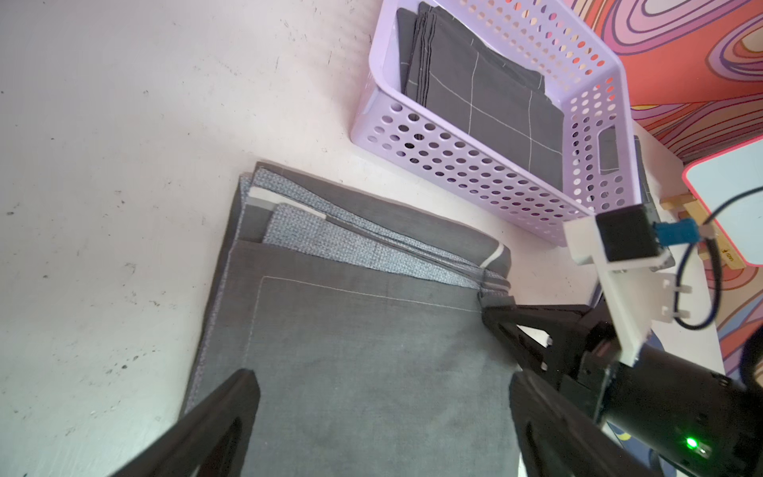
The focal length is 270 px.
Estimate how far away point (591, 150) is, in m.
0.362
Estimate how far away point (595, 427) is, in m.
0.068
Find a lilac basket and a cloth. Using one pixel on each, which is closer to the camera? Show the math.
Lilac basket: pixel (536, 32), depth ≈ 34.8 cm
Cloth: pixel (382, 368), depth ≈ 19.9 cm
Compare the depths: 19.9 < 34.8
Closer: cloth
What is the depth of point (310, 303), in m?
0.189
